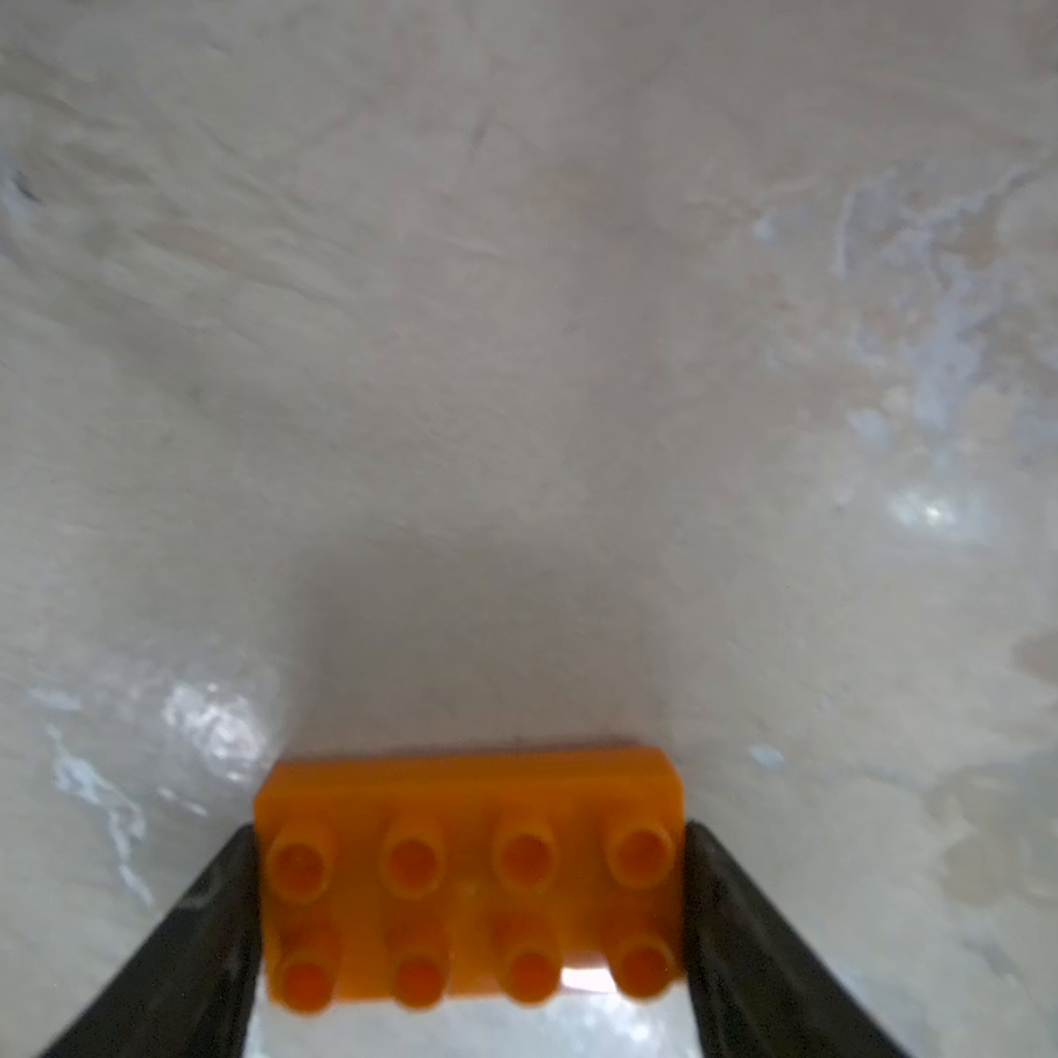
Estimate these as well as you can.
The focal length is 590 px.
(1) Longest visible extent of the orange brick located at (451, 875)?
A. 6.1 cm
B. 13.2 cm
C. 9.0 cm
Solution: A
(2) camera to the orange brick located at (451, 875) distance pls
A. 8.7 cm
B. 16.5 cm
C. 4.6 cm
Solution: A
